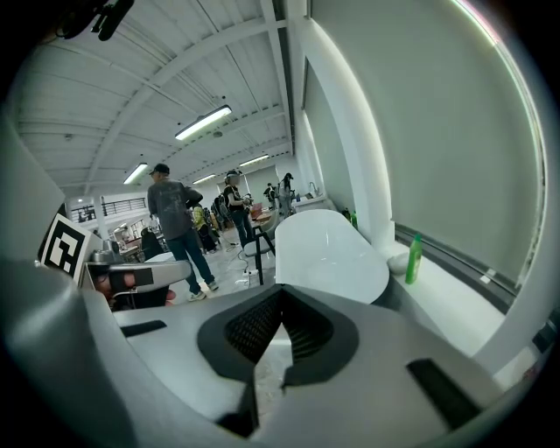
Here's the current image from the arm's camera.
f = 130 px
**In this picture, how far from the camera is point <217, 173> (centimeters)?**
431.0 centimeters

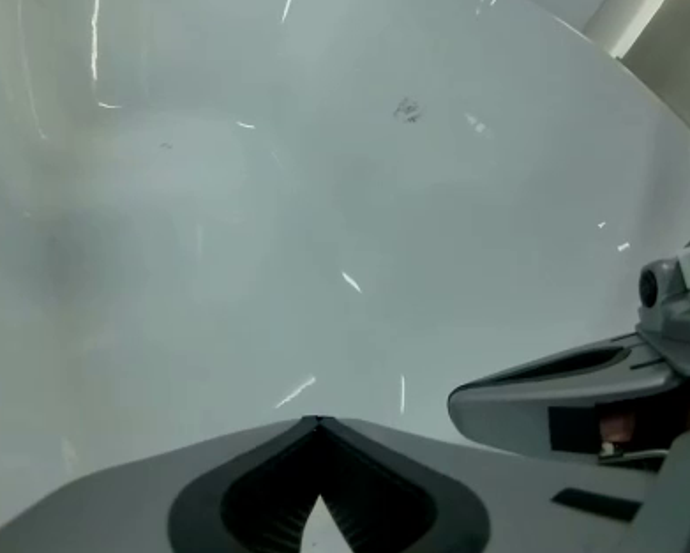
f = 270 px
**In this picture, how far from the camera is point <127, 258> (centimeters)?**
25.5 centimeters

